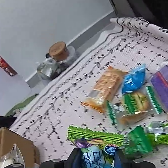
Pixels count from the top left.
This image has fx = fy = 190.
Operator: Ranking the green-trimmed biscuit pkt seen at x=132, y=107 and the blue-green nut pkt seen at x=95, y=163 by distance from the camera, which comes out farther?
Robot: I'd go with the green-trimmed biscuit pkt.
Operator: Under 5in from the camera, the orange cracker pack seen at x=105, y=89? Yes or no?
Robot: No
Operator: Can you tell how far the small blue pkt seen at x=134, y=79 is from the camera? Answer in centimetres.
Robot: Looks like 31.4cm.
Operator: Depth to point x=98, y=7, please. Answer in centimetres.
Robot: Around 140.8cm.
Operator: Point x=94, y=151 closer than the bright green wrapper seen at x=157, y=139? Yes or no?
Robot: Yes
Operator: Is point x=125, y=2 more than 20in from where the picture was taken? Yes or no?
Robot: Yes
